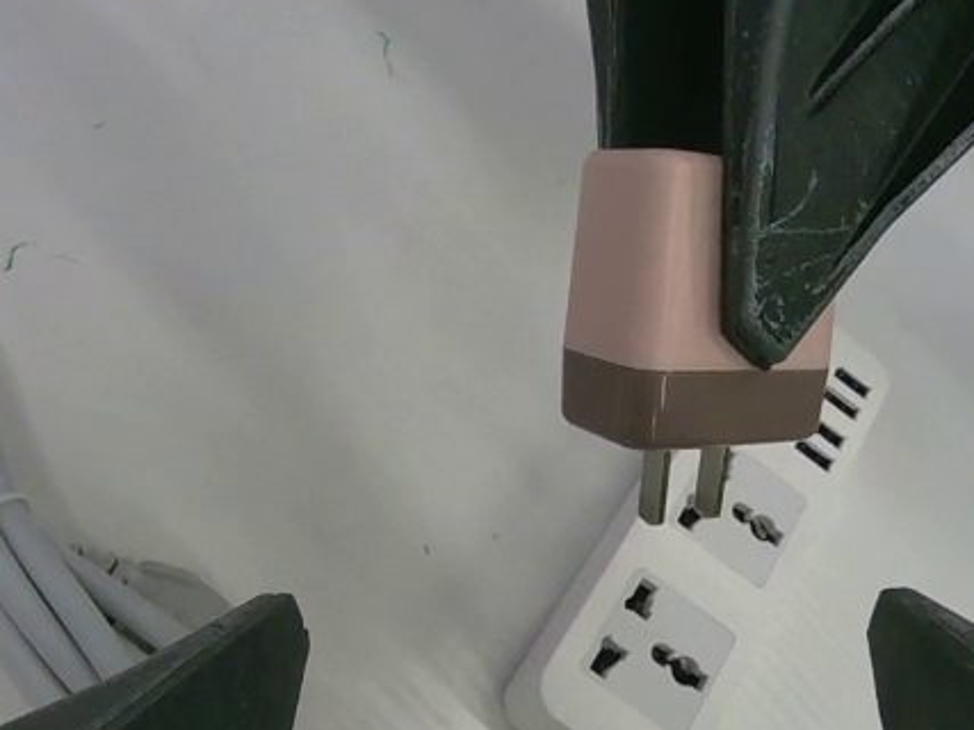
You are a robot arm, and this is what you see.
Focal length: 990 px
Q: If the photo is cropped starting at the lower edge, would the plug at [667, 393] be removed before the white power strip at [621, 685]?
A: no
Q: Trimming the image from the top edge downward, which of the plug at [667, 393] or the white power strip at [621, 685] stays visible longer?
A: the white power strip
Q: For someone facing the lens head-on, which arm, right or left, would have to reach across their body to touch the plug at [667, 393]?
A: right
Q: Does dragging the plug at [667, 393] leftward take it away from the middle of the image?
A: no
